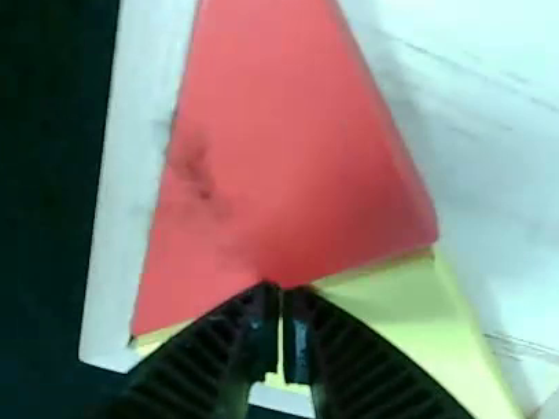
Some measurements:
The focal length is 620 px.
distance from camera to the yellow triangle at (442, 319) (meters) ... 0.140
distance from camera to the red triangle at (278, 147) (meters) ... 0.118
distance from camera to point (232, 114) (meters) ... 0.115
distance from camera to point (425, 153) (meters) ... 0.115
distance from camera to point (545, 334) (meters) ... 0.144
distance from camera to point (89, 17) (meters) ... 0.111
